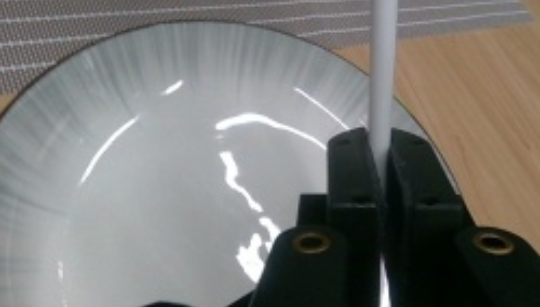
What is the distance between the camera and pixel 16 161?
157mm

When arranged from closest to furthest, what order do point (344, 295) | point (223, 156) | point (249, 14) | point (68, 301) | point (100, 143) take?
point (344, 295)
point (68, 301)
point (100, 143)
point (223, 156)
point (249, 14)

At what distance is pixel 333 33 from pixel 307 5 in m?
0.025

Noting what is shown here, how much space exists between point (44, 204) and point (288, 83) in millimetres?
108

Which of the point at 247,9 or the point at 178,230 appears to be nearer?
the point at 178,230

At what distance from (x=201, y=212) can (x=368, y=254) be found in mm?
123

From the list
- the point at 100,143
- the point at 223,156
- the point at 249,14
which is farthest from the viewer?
the point at 249,14

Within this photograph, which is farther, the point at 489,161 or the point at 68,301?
the point at 489,161

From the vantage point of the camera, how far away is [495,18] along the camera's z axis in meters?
0.363

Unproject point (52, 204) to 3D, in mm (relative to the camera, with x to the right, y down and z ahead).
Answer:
(-72, 17, 166)

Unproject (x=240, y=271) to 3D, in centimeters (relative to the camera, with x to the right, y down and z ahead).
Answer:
(-1.1, 4.6, 18.6)

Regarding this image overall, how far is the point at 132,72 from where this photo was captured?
18.9 cm

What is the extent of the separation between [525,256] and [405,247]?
0.062 feet

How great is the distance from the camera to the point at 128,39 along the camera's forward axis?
0.601ft

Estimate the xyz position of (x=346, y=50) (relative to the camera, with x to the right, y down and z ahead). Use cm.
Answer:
(4.7, -6.3, 28.2)

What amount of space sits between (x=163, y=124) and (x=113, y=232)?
47 mm

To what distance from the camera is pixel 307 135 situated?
21.9 centimetres

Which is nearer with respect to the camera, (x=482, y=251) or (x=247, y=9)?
(x=482, y=251)

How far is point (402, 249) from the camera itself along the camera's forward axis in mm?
78

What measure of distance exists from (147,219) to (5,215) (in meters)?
0.046

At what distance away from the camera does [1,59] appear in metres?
0.208

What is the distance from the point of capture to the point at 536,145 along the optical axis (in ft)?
0.985

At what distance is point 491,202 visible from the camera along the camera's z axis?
260mm
